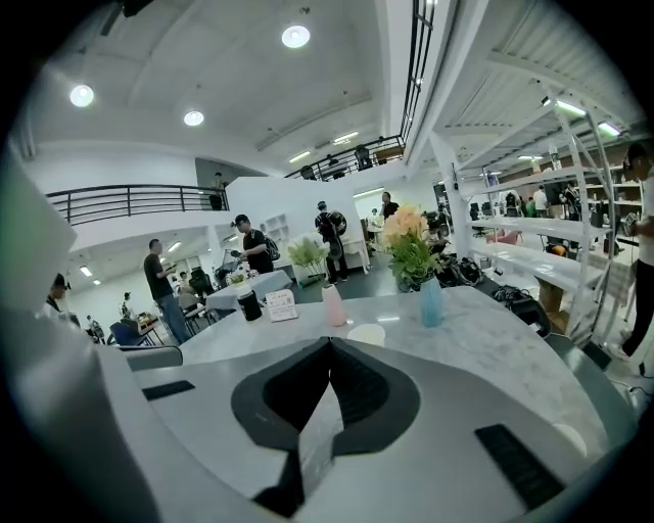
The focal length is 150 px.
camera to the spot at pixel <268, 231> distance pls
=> Approx. 4.0 m.
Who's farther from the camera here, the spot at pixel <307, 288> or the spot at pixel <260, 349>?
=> The spot at pixel <307, 288>.
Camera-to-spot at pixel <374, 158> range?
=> Approx. 4.4 m.
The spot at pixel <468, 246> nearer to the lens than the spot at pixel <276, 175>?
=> Yes.
